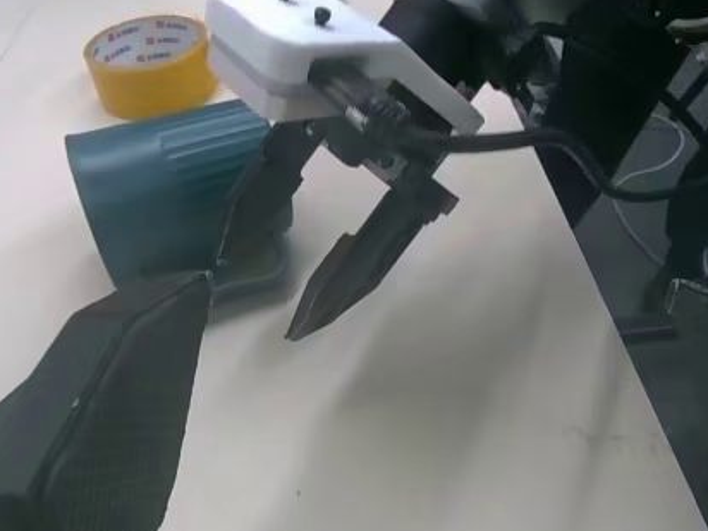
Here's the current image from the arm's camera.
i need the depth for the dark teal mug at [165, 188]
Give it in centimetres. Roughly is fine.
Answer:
It's 32 cm away.
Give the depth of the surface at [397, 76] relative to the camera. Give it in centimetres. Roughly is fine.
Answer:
I'd estimate 22 cm.
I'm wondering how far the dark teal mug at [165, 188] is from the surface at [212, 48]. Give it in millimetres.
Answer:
roughly 108 mm
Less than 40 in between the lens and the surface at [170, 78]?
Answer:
yes
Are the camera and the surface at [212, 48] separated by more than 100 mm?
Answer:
yes
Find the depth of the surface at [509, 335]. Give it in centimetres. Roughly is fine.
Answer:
The depth is 32 cm.
